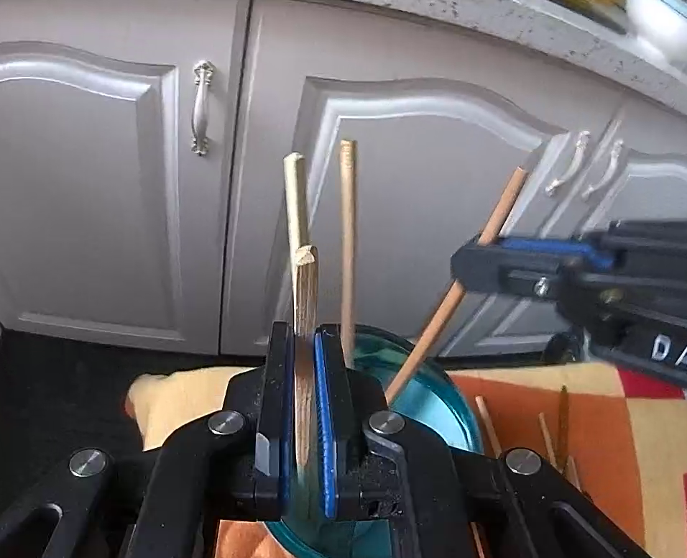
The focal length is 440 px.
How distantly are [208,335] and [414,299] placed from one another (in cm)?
35.9

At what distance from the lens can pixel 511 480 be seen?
0.226 feet

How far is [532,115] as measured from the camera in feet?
1.460

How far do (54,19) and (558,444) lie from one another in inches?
23.49

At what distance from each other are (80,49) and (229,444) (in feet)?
1.317

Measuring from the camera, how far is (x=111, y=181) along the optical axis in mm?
446

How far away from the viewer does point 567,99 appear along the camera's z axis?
429 mm

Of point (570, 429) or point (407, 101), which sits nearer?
point (570, 429)

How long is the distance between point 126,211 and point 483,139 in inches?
17.03

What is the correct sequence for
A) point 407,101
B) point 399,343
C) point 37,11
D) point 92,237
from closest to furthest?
point 399,343 → point 37,11 → point 407,101 → point 92,237

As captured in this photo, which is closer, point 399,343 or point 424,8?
point 399,343

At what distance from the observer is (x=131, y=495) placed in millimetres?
64

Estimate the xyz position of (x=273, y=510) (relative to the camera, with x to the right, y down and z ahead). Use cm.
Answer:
(-1.1, 4.1, 7.0)

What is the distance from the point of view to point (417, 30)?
0.352 meters

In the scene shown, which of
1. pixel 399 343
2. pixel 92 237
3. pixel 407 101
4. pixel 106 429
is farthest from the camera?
pixel 106 429

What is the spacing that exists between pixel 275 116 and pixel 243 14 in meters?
0.114

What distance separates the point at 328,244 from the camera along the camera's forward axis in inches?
22.90

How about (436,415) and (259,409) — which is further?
(436,415)

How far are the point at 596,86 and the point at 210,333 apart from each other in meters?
0.697

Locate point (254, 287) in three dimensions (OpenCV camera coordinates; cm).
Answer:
(-13.1, 1.3, 64.4)

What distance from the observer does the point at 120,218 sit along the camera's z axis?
1.634 ft

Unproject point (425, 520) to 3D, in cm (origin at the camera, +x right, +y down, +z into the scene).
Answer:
(1.3, 3.6, 5.9)

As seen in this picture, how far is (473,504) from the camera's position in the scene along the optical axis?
0.231 feet
